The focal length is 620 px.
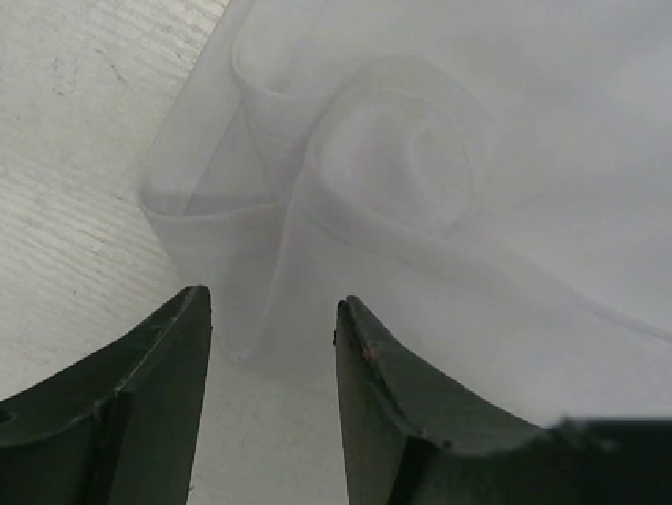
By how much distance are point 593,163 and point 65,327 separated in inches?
7.08

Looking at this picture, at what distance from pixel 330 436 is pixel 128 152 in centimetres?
11.7

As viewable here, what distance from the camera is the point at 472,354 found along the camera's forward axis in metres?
0.217

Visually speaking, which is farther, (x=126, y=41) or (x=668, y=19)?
(x=668, y=19)

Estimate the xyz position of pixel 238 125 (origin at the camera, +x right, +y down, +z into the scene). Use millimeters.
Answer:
(-30, -39, 188)

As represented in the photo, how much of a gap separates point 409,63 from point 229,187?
67 mm

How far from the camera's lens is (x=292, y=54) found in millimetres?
186

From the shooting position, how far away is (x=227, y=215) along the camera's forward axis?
0.194 metres

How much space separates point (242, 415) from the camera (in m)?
0.210

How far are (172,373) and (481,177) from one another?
0.130 meters

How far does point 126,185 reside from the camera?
188 millimetres

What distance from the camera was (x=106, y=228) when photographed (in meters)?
0.190

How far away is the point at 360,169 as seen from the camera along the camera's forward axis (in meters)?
0.196

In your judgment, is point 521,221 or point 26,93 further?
point 521,221

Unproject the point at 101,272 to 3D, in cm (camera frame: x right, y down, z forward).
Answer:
(-7.4, 0.6, 19.2)

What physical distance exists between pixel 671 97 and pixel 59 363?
0.712ft

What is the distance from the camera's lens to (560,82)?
200 mm

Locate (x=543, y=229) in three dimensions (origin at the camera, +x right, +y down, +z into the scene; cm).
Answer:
(6.8, -0.8, 21.0)

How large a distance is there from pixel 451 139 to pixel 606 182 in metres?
0.055

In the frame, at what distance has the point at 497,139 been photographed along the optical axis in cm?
20.1

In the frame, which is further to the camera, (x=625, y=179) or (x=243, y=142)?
(x=625, y=179)
